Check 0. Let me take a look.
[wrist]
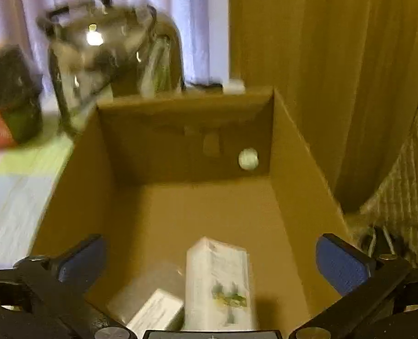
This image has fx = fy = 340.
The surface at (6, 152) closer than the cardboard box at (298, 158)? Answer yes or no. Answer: No
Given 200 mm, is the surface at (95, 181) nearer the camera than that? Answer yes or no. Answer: No
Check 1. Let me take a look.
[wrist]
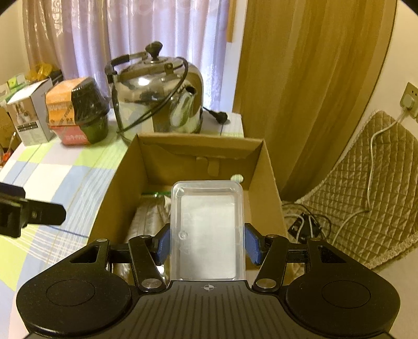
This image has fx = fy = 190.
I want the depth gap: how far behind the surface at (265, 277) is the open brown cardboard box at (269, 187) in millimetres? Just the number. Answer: 202
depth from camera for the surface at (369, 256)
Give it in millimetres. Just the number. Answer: 384
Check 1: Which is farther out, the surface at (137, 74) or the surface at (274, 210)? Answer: surface at (137, 74)
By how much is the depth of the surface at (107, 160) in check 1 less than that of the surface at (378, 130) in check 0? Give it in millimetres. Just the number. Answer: 373
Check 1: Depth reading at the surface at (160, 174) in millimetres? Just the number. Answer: 366
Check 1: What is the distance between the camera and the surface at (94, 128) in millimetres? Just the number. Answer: 434
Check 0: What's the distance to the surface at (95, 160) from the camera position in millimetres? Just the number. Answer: 367
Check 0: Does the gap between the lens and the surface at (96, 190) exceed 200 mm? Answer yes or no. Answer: Yes
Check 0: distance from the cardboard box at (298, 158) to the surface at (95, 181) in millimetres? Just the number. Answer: 215
